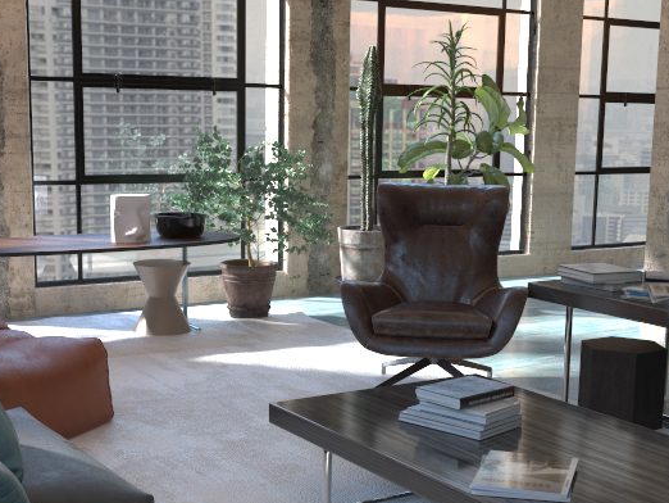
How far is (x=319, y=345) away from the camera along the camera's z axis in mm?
6224

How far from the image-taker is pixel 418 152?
7.96 metres

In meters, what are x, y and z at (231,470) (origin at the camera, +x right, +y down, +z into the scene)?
(-0.37, 0.79, 4.06)

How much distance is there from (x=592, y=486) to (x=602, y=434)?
525 millimetres

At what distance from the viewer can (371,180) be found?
7708 millimetres

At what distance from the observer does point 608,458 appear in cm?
324

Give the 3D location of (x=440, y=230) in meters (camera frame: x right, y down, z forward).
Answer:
(0.52, -0.10, 5.57)

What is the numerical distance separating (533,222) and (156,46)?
3.44 m

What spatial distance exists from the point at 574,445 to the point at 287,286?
4.73 m

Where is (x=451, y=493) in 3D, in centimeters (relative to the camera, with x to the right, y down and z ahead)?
(31, 64, 298)

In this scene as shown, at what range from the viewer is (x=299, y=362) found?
229 inches

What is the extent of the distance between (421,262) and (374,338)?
74cm

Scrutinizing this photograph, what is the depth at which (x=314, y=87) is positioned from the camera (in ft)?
25.9

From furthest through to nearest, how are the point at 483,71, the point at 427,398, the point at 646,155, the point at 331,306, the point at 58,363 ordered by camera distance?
the point at 646,155
the point at 483,71
the point at 331,306
the point at 58,363
the point at 427,398

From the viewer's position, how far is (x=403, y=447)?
333 centimetres

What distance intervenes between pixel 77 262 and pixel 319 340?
5.90 ft

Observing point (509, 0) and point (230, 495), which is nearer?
point (230, 495)

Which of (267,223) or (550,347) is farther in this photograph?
(267,223)

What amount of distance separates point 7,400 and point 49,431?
935 mm

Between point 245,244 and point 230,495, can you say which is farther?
point 245,244

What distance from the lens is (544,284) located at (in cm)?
488

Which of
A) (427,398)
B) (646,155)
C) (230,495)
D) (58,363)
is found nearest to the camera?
(427,398)

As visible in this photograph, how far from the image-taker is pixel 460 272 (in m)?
5.49
